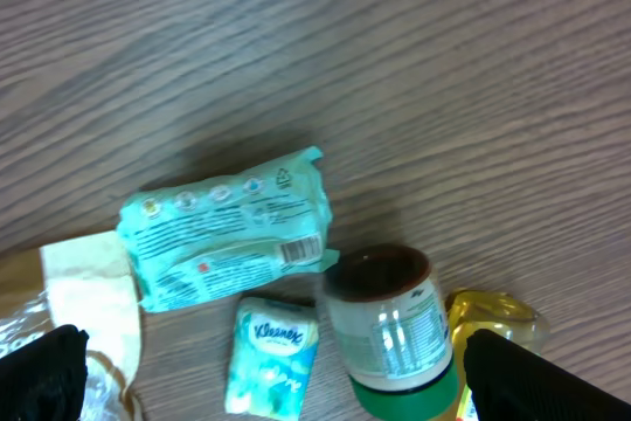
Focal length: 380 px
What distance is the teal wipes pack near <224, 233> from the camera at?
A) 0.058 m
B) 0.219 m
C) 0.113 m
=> B)
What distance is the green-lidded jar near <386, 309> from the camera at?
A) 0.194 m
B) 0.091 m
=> A)
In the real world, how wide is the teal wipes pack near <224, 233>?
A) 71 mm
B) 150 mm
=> A)
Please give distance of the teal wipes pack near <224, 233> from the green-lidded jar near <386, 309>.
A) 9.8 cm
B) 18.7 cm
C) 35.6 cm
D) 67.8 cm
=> A)
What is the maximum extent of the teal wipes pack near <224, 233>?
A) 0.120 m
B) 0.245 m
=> A)
